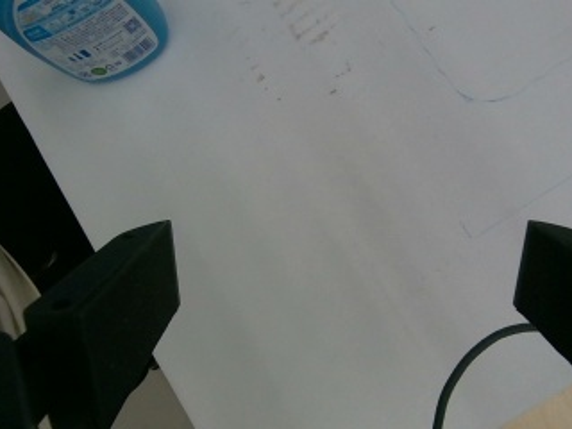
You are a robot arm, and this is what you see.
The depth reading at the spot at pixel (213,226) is 315mm.
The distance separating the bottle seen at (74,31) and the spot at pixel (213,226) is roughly 165mm.
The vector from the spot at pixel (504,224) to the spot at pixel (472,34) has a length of 151mm.
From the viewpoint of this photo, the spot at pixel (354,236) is 298mm away.
